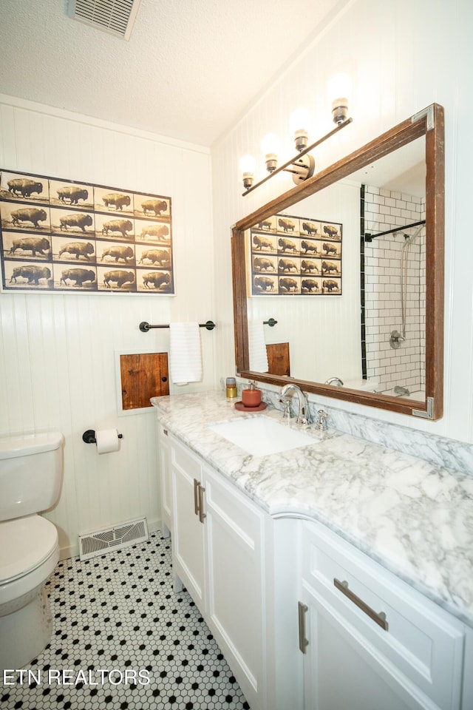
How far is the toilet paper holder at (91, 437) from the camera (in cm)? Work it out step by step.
Opposite edges: (81, 436), (123, 436)
Physical span: about 24.6 cm
Apparent span = 123 - 81 = 42 px
Focal length: about 320 px
Distance = focal length * physical span / apparent span = 320 * 24.6 / 42 = 187.4 cm
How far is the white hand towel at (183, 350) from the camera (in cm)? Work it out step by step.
Opposite edges: (186, 322), (185, 384)
Physical span: about 40.0 cm
Apparent span = sqrt((186 - 185)^2 + (384 - 322)^2) = 62 px
Distance = focal length * physical span / apparent span = 320 * 40.0 / 62 = 206.5 cm
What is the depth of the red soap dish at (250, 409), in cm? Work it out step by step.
Opposite edges: (234, 406), (267, 406)
Physical span: about 17.4 cm
Apparent span = 267 - 234 = 33 px
Distance = focal length * physical span / apparent span = 320 * 17.4 / 33 = 168.7 cm
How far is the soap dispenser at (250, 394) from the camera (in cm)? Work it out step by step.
Opposite edges: (252, 381), (251, 407)
Physical span: about 13.8 cm
Apparent span = sqrt((252 - 251)^2 + (407 - 381)^2) = 26 px
Distance = focal length * physical span / apparent span = 320 * 13.8 / 26 = 169.8 cm
